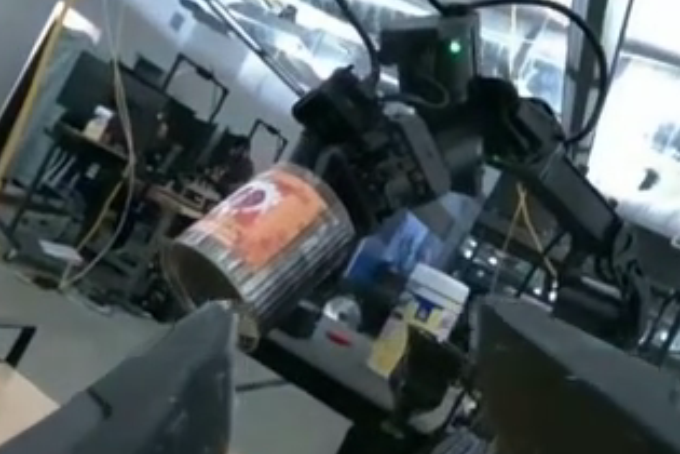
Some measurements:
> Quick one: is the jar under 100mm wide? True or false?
True
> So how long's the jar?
The real-world length of the jar comes to approximately 100mm.
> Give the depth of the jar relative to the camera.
The distance between the camera and the jar comes out to 381mm.
